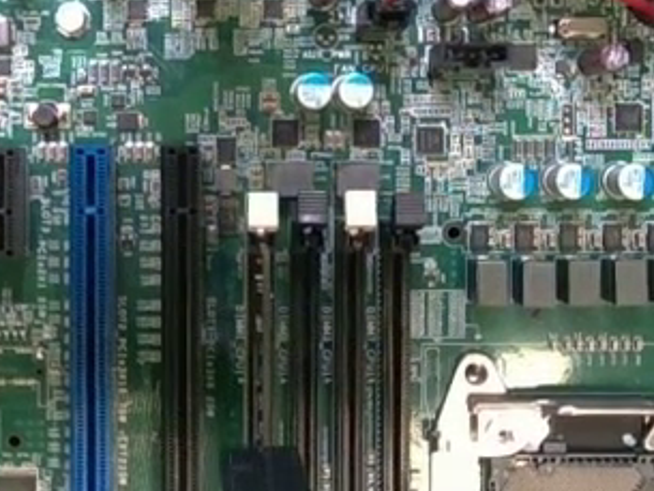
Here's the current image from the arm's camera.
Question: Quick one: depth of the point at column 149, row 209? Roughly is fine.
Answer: From the viewpoint of this photo, the point at column 149, row 209 is 0.19 m away.

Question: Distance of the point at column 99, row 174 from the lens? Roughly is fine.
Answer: In this image, the depth of the point at column 99, row 174 is roughly 0.18 m.

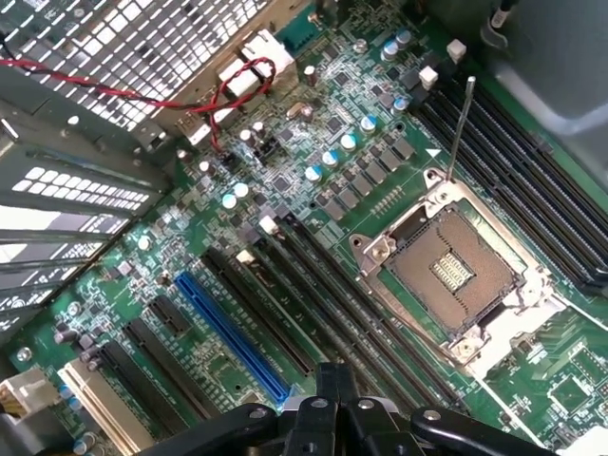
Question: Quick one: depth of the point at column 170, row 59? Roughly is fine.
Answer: From the viewpoint of this photo, the point at column 170, row 59 is 0.16 m away.

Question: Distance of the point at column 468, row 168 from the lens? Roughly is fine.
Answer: In this image, the depth of the point at column 468, row 168 is roughly 0.21 m.

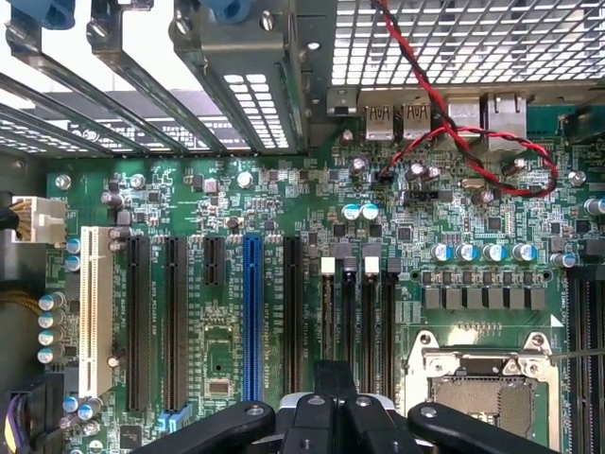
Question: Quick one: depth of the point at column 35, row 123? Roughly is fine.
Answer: From the viewpoint of this photo, the point at column 35, row 123 is 0.15 m away.

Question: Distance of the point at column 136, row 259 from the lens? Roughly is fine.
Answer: In this image, the depth of the point at column 136, row 259 is roughly 0.19 m.

